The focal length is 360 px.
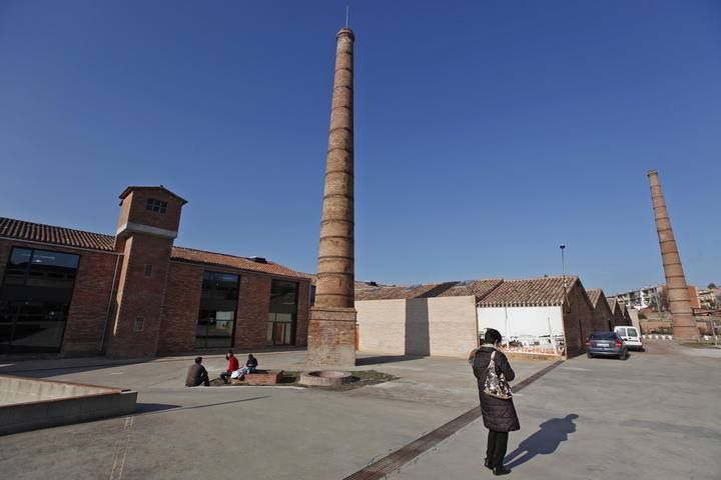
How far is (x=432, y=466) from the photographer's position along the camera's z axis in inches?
179

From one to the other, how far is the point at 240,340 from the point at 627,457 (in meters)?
24.1

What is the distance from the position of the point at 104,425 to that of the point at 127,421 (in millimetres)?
358

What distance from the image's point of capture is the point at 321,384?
10867 mm

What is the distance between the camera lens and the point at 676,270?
3794 cm

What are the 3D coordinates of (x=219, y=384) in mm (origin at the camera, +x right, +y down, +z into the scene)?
(-4504, 4632, 11547)

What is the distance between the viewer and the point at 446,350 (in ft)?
73.4

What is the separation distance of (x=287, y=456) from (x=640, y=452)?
496 cm

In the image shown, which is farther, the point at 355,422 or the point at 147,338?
the point at 147,338

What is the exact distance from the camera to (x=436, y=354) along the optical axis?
2273 centimetres

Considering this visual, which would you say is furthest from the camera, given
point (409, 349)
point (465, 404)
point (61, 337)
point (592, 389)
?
point (409, 349)

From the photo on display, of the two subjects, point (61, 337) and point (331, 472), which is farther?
point (61, 337)

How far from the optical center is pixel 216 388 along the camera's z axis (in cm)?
1071

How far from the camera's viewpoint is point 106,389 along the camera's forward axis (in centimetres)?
695

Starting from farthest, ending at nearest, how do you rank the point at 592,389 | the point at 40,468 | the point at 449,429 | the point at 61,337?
the point at 61,337, the point at 592,389, the point at 449,429, the point at 40,468

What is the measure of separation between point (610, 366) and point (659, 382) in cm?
465

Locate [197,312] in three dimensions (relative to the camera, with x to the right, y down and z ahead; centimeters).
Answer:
(-1062, 474, 2355)

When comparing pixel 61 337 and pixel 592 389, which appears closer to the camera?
pixel 592 389

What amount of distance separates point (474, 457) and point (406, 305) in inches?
801

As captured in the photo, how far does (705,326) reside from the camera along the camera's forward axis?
4888 centimetres

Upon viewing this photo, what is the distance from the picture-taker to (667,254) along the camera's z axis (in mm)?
38625

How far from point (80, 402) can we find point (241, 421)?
2.74 m

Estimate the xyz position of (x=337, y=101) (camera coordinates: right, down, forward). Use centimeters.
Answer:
(-126, -777, 2022)
